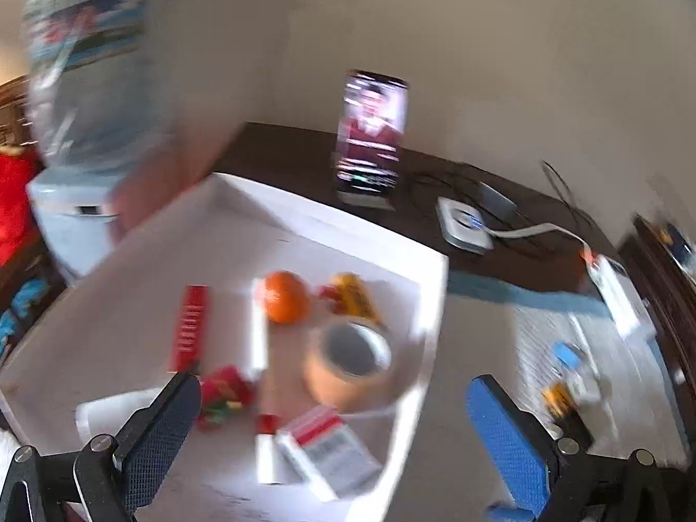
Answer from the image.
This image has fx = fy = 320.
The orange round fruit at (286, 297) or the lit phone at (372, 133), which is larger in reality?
the lit phone
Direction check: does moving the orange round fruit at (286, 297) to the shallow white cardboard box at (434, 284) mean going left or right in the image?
right
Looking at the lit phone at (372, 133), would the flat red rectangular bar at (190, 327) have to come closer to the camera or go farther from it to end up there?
farther
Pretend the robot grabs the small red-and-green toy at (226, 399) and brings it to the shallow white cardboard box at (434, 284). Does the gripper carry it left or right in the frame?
right
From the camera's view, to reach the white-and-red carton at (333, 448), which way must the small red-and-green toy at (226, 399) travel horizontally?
right
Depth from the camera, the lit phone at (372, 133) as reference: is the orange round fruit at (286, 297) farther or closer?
closer
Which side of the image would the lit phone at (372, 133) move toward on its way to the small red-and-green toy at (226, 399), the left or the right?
left
